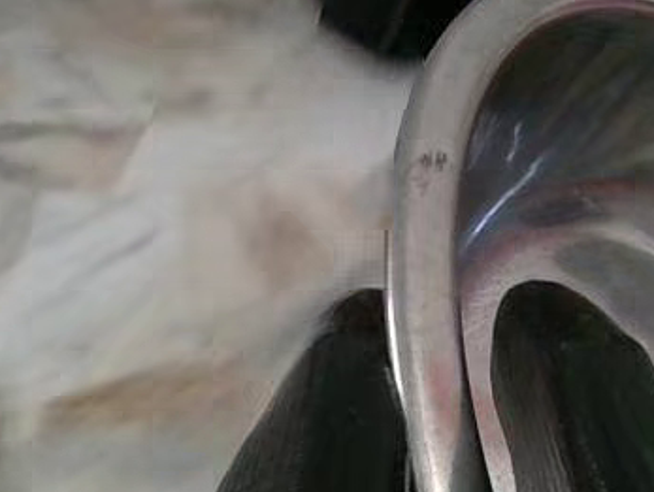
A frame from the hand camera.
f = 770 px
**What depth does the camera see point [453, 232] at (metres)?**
Roughly 0.084 metres.

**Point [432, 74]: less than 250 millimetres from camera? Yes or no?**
yes

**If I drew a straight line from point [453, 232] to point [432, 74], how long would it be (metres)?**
Somewhere around 0.026 metres.

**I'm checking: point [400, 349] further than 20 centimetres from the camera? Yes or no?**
no

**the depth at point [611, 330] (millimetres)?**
Maybe 77 millimetres.

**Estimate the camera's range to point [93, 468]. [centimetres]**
96.7 centimetres from the camera.

